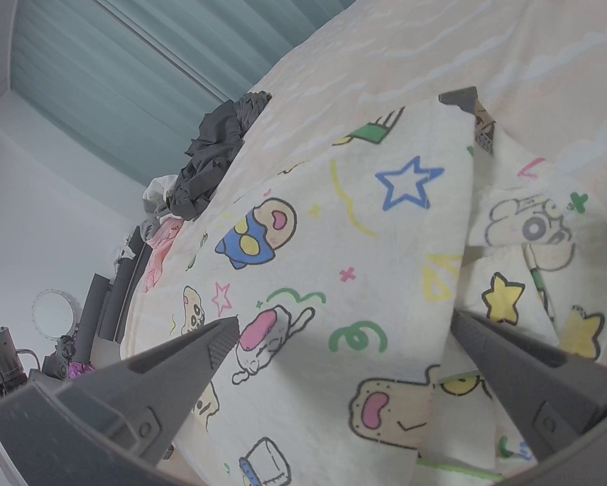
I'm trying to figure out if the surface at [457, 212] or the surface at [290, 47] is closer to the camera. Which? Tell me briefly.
The surface at [457, 212] is closer.
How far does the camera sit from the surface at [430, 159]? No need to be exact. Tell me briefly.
That's 76 millimetres.
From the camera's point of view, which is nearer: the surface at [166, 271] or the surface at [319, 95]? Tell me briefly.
I'd say the surface at [319, 95].
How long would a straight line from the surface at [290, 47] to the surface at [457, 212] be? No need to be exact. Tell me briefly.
They're about 1568 millimetres apart.
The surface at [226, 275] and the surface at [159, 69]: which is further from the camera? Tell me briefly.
The surface at [159, 69] sits farther back.
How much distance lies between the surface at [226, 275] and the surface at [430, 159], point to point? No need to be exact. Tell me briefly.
approx 135 millimetres
